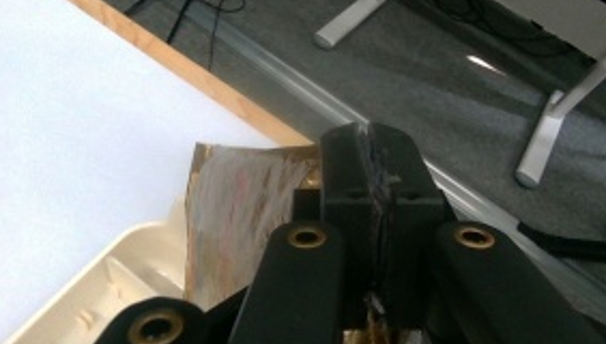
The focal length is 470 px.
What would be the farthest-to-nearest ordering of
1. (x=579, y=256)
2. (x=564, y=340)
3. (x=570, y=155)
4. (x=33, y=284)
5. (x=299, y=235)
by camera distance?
1. (x=570, y=155)
2. (x=579, y=256)
3. (x=33, y=284)
4. (x=299, y=235)
5. (x=564, y=340)

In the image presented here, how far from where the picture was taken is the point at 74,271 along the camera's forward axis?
312 millimetres

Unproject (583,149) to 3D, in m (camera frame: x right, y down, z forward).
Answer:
(0.970, -0.078, 1.580)

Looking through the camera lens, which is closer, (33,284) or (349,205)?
(349,205)

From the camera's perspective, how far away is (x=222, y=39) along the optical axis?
1.41 m

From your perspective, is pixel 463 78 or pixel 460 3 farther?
pixel 460 3

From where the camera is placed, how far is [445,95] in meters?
1.54

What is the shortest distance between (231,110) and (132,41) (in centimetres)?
12.2

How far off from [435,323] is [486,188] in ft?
4.57

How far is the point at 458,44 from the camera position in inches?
67.69

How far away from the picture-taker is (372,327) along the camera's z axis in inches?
3.24

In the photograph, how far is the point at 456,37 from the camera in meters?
1.74

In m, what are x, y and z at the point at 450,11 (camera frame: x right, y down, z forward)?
(0.592, -0.644, 1.822)

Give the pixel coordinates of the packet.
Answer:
[231,218]

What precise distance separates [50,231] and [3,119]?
10.5 cm

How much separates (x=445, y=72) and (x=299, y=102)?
0.59m

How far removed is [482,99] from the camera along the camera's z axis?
157.7cm

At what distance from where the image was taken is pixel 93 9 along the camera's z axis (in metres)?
0.47
